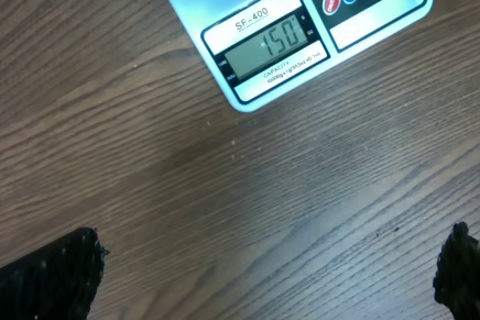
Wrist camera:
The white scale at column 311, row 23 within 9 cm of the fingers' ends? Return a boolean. false
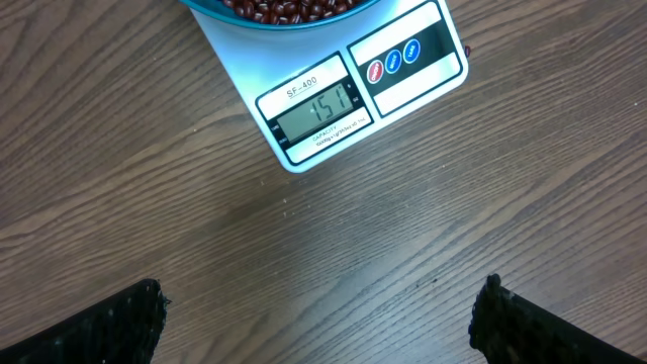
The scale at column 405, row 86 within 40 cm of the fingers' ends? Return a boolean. true
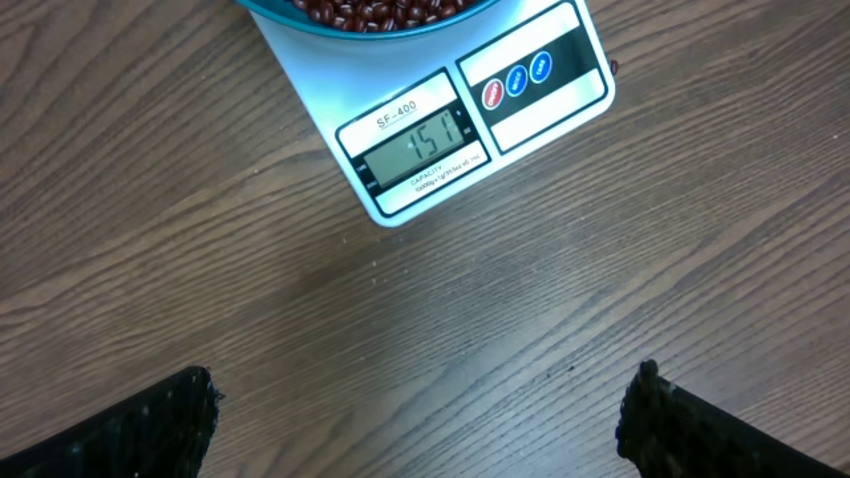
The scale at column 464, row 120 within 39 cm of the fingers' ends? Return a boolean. true
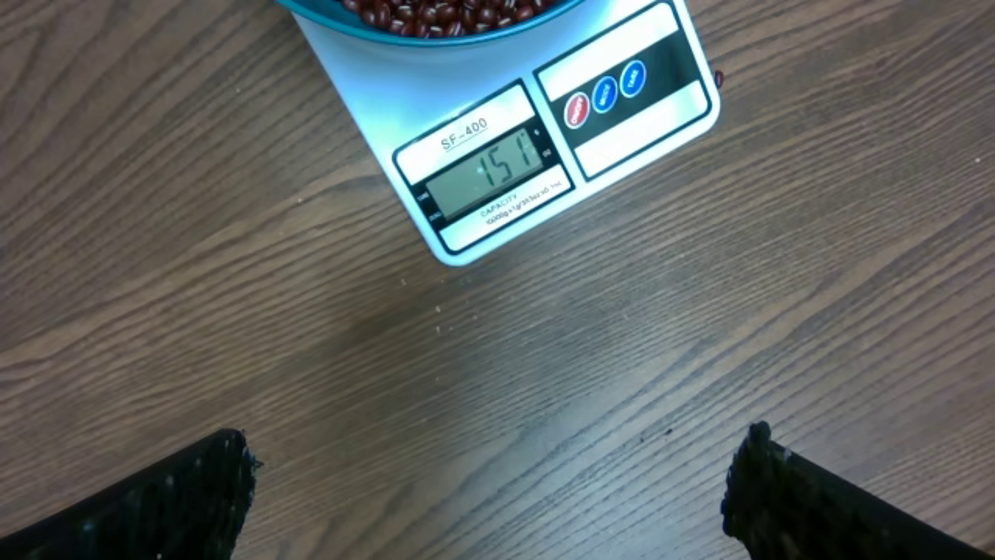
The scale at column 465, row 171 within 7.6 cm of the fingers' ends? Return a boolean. false
